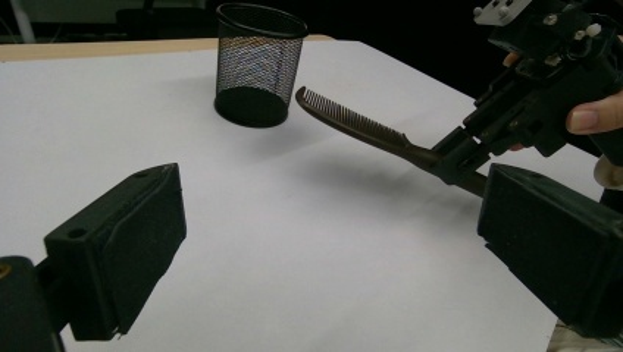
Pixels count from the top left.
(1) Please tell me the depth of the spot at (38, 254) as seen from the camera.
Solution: I'd say 18.1 centimetres.
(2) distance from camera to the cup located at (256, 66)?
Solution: Around 29.3 centimetres.
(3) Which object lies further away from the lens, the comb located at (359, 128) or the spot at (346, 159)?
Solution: The spot at (346, 159) is the more distant one.
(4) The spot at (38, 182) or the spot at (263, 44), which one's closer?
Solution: Closer: the spot at (38, 182)
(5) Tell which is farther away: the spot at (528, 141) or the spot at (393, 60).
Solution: the spot at (393, 60)
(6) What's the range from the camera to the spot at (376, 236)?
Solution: Its depth is about 25.3 centimetres.
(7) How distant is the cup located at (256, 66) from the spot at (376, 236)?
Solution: Around 18.5 centimetres.
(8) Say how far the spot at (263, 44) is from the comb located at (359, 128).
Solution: Approximately 11.3 centimetres.
